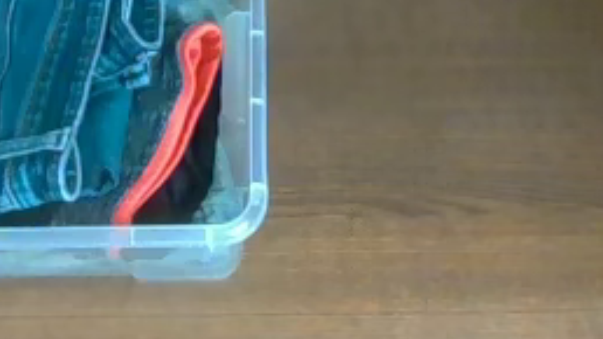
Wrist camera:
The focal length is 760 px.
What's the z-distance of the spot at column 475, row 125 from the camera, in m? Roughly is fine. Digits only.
0.62

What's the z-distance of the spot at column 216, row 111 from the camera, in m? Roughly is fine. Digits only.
0.52

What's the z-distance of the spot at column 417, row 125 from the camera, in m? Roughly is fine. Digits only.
0.61

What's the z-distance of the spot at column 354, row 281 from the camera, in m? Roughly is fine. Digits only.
0.56

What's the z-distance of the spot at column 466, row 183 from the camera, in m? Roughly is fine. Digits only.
0.59

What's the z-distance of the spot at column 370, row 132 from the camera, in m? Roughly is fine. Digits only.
0.61

